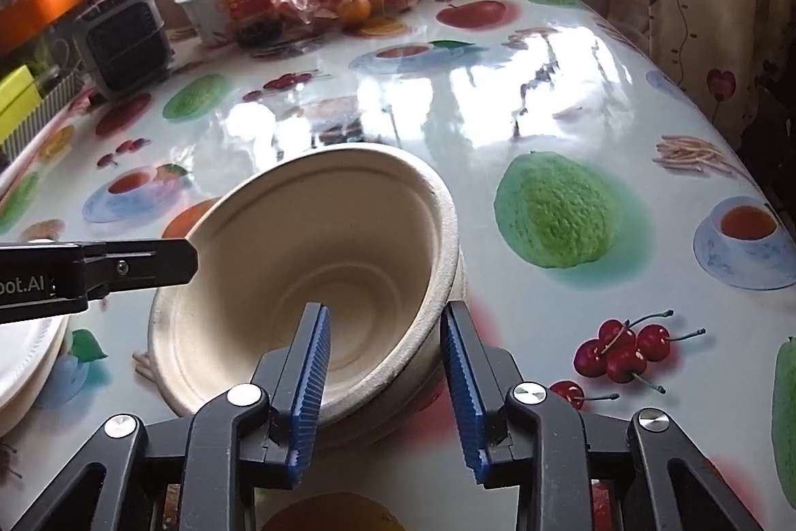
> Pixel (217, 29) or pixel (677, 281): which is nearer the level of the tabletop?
pixel (677, 281)
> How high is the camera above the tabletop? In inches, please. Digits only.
7.0
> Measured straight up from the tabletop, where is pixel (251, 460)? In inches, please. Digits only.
4.1
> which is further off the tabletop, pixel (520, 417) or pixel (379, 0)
pixel (520, 417)
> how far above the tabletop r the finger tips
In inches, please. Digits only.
2.4
